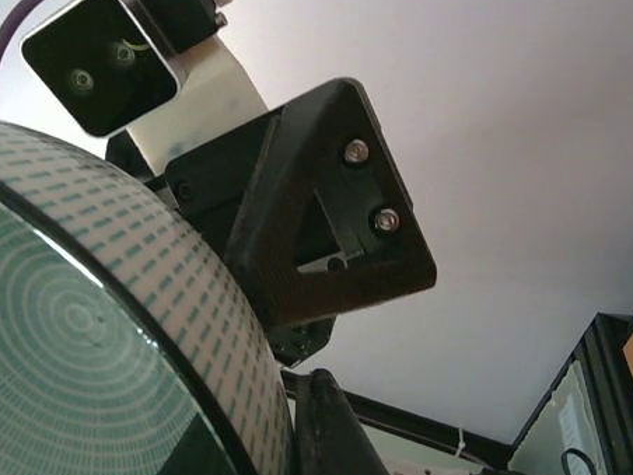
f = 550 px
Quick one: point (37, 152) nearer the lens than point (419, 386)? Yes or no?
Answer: yes
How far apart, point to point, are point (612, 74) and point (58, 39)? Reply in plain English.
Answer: The Euclidean distance from point (612, 74) to point (58, 39) measures 56.3 centimeters.
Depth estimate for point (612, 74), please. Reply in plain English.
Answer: The estimated depth of point (612, 74) from the camera is 57.0 centimeters.
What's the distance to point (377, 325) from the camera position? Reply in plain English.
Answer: Along the camera's viewing axis, point (377, 325) is 83.2 centimeters out.
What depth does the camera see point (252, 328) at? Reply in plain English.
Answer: The photo places point (252, 328) at a depth of 8.7 centimeters.
